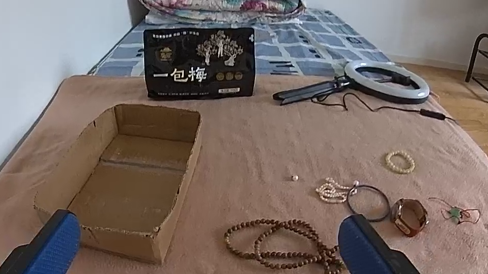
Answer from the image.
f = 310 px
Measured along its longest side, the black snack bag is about twenty-three centimetres.
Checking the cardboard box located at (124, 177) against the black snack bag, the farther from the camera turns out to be the black snack bag.
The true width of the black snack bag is fifteen centimetres.
